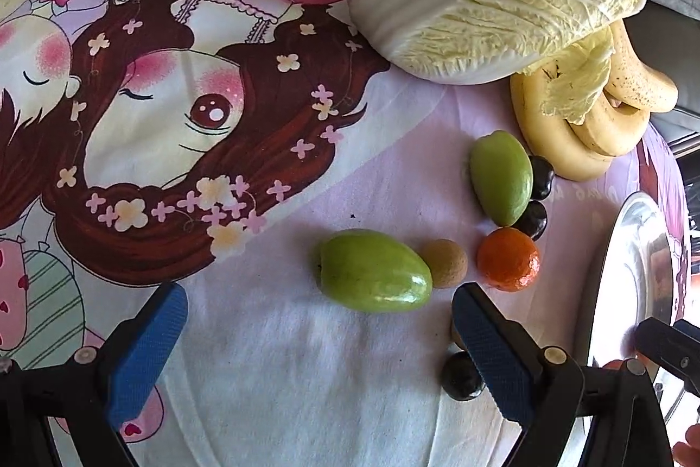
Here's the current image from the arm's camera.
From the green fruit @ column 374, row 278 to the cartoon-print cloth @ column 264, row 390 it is 7.4 cm.
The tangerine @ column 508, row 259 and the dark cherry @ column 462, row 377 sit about 6.7 cm from each other.
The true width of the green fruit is 3.6 cm.
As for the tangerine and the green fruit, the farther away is the tangerine.
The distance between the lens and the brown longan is 15.0 cm.
